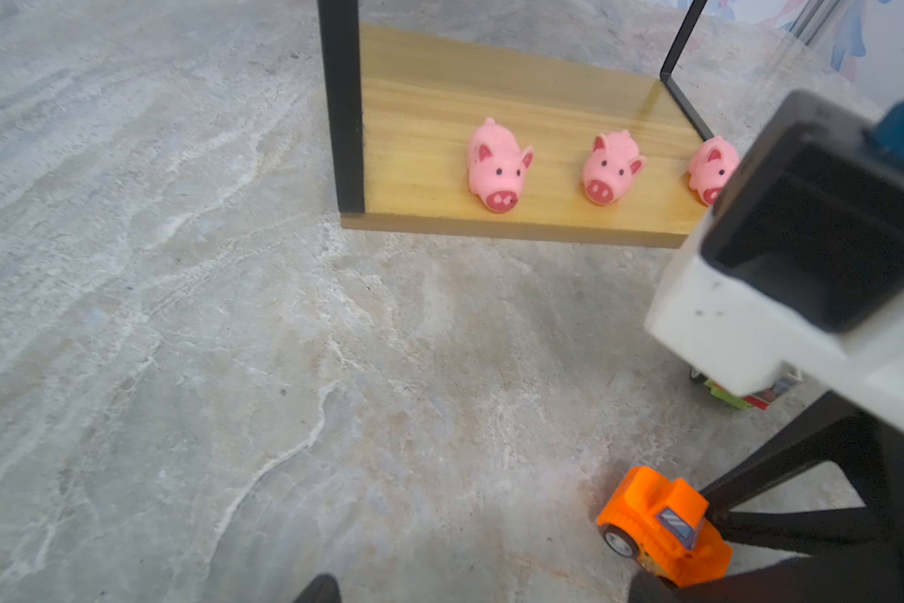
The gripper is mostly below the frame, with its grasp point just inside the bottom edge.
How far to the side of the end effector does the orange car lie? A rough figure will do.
Right: 61 millimeters
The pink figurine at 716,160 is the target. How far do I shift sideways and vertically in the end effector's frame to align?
Right: 156 millimeters / up: 70 millimeters
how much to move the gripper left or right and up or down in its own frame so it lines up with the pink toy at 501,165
Right: 11 millimeters / up: 72 millimeters
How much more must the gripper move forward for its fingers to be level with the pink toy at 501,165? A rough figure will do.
175 millimeters
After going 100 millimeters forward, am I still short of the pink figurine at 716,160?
Yes
